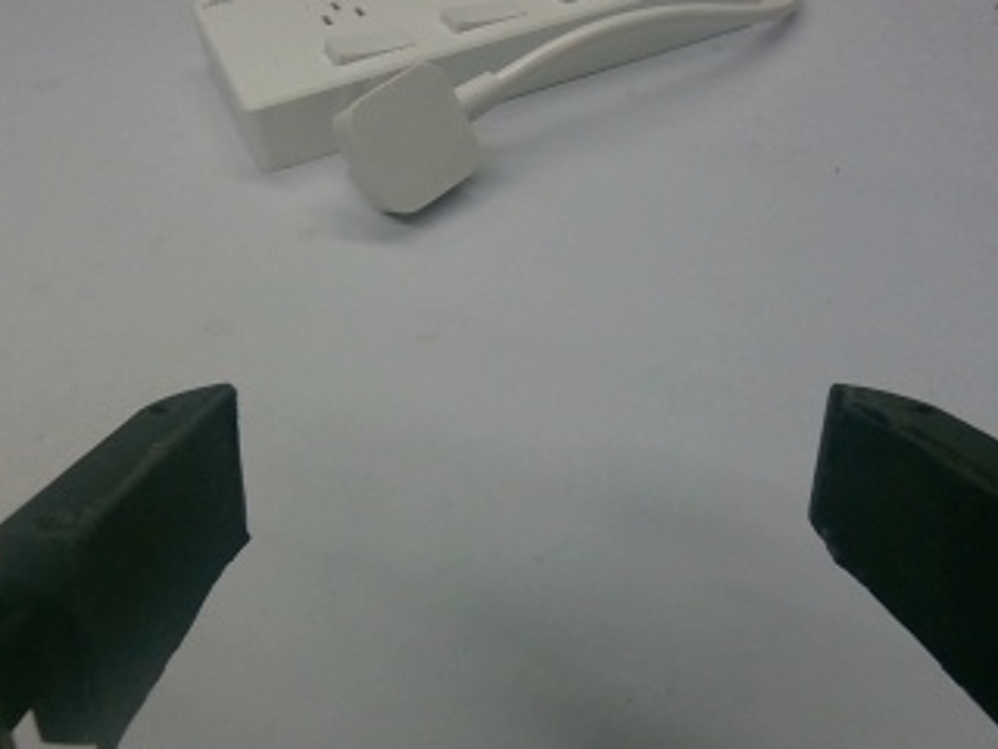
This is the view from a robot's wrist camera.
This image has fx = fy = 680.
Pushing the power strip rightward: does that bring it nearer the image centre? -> yes
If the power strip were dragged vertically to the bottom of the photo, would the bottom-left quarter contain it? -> yes
